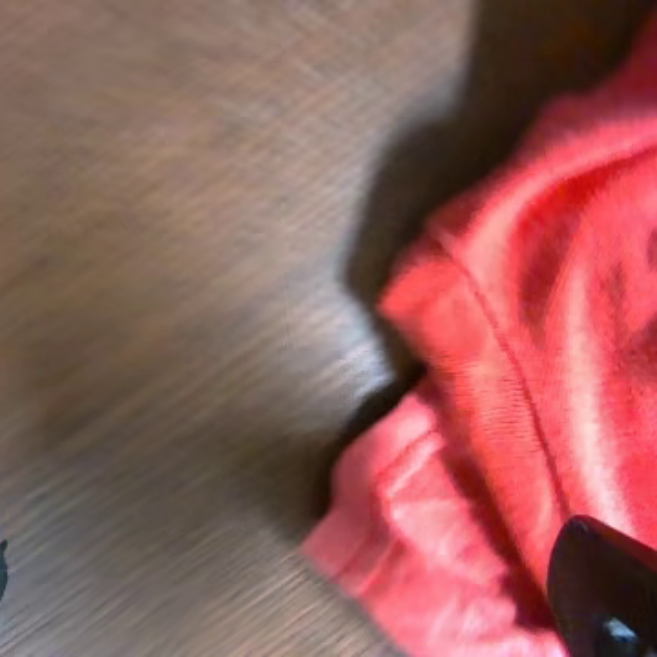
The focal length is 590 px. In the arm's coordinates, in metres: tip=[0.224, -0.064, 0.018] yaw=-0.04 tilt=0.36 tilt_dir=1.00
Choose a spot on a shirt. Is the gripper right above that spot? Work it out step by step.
Shirt: at (610, 347)
Where the gripper would land: (248, 474)
Offset right in the picture ≈ 0.076 m
Offset up in the picture ≈ 0.027 m
Picture right, in the arm's axes = (cos(yaw), sin(yaw)) = (cos(-0.04), sin(-0.04)) = (0.999, -0.040)
Picture up, in the arm's axes = (-sin(yaw), cos(yaw)) = (0.040, 0.999)
Move = offset right × picture right + offset up × picture up = 0.076 × (0.999, -0.040) + 0.027 × (0.040, 0.999) = (0.077, 0.024) m
Goal = tip + move = (0.224, -0.064) + (0.077, 0.024) = (0.301, -0.040) m
Distance to move = √(0.077² + 0.024²) = 0.081 m
Lined up (within 0.02 m)? 0.081 ≥ 0.02, so no
